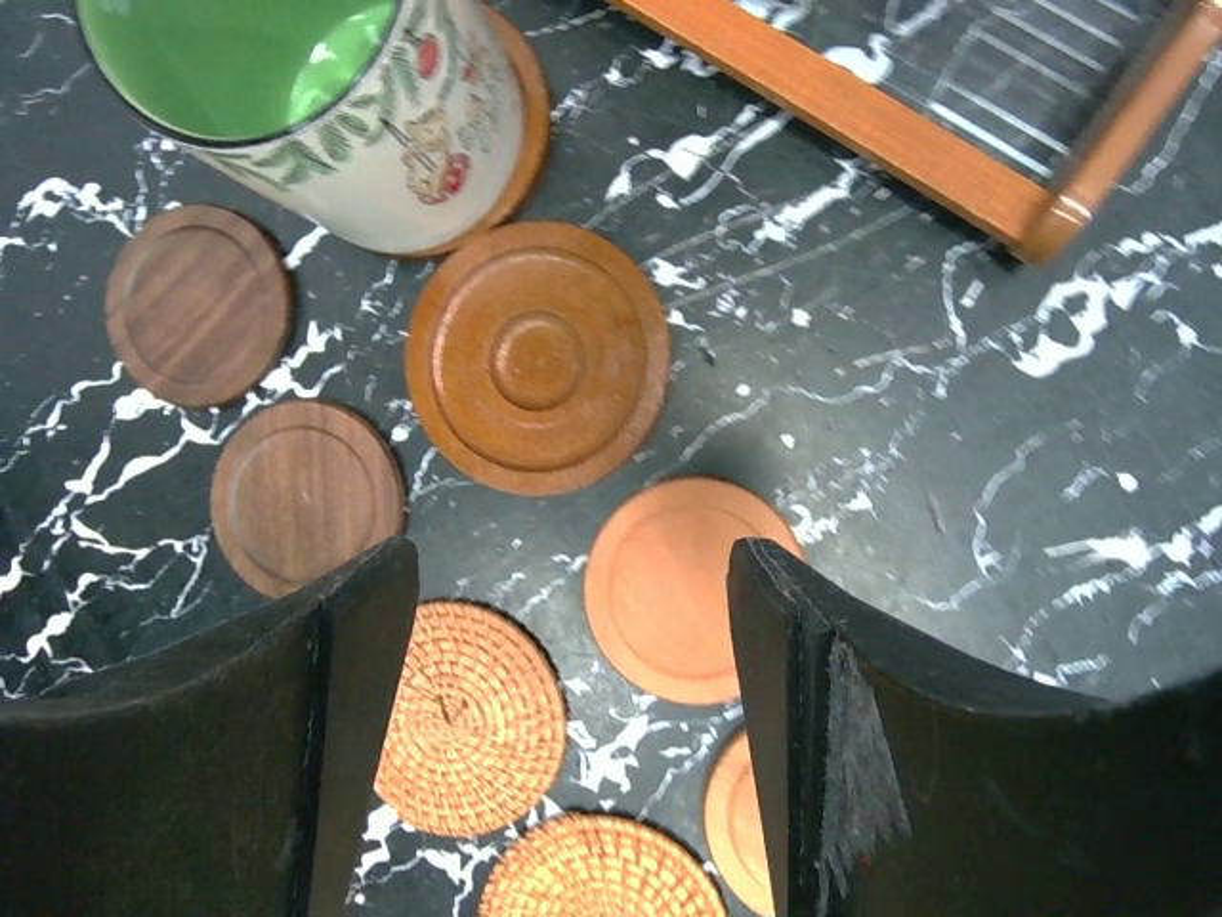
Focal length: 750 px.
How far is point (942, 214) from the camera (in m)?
0.288
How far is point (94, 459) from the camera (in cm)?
34.6
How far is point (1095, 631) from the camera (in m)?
0.282
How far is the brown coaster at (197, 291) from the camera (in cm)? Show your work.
Actual size ~ 8.8 cm
Edge pixels: (131, 373), (266, 238)
Apparent size = sqrt((266 - 131)**2 + (373 - 238)**2) = 191 px
Distance = focal length * actual size / apparent size = 750 * 8.8 / 191 = 34.6 cm
